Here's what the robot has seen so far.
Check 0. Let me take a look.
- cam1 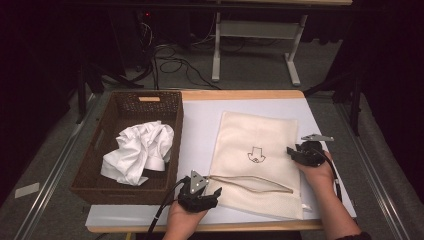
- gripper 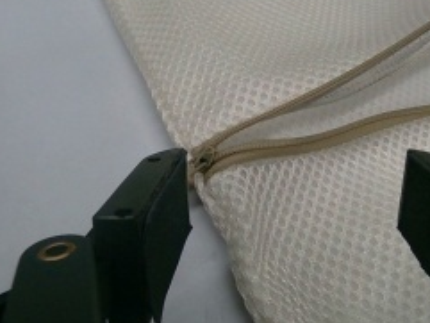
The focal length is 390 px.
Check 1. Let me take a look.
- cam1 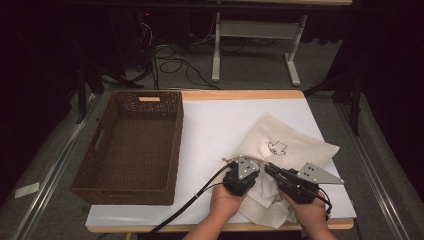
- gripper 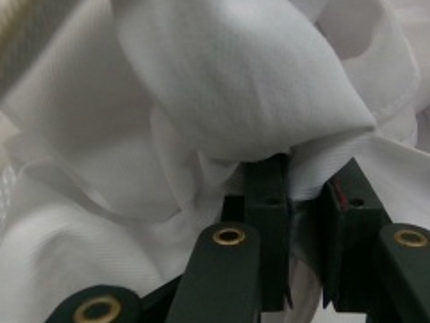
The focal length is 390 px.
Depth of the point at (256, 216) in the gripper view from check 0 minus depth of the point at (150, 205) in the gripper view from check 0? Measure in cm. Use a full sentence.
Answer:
The offset in depth of the point at (256, 216) in the gripper view from check 0 relative to the point at (150, 205) in the gripper view from check 0 is 5.2 cm.
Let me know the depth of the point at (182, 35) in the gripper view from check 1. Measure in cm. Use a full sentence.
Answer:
The point at (182, 35) in the gripper view from check 1 is at a depth of 7.6 cm.
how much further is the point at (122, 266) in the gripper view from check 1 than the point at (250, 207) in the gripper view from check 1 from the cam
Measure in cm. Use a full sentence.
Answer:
From the viewpoint, the point at (122, 266) in the gripper view from check 1 is farther than the point at (250, 207) in the gripper view from check 1 by approximately 3.8 cm.
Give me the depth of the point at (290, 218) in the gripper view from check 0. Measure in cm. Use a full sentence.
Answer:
From where the picture was taken, the point at (290, 218) in the gripper view from check 0 is about 13.0 cm away.
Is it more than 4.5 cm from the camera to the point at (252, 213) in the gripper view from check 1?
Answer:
Yes.
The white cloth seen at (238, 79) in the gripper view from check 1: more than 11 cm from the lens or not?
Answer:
No.
